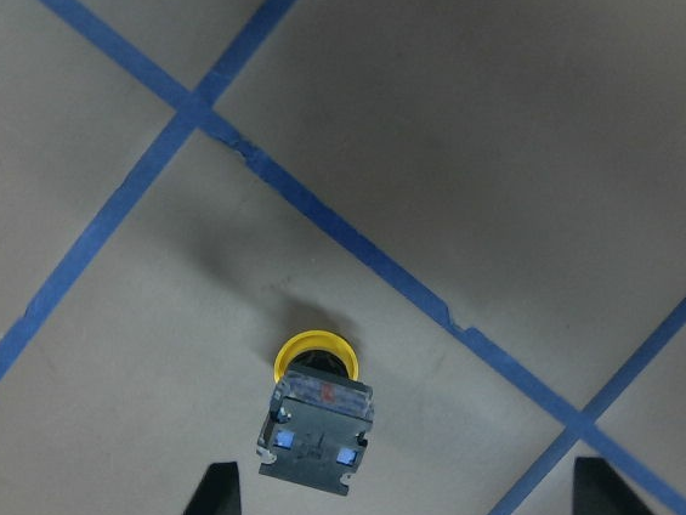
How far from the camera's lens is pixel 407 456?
0.900ft

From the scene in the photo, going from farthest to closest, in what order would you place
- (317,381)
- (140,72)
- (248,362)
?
(248,362) → (140,72) → (317,381)

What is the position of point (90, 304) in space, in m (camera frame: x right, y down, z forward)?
(-0.113, 0.021, 0.255)

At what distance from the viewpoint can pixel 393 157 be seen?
0.252 m

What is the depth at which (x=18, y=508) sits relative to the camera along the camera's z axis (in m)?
0.268

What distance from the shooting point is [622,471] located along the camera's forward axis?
0.281m

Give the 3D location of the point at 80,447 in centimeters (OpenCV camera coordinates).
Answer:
(-12.3, 8.9, 26.5)

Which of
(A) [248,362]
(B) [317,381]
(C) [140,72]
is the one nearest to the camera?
(B) [317,381]

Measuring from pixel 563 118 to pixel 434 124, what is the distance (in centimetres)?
5.9

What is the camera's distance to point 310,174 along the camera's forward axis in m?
0.251

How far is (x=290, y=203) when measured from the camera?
9.95 inches

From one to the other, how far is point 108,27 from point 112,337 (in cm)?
13.3

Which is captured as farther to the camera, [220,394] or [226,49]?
[220,394]

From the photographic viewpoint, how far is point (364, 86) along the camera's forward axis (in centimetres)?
24.7

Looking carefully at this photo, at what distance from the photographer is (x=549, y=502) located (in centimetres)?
28.2

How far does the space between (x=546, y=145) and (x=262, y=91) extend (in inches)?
5.07

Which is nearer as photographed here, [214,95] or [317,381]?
[317,381]

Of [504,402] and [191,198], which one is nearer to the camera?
[191,198]

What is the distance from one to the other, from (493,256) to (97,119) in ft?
0.606

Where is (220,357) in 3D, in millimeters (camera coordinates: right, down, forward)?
(-57, 47, 262)

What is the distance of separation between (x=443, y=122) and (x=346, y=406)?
5.19 inches

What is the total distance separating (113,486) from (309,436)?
0.134 metres

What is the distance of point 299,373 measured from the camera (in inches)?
8.35
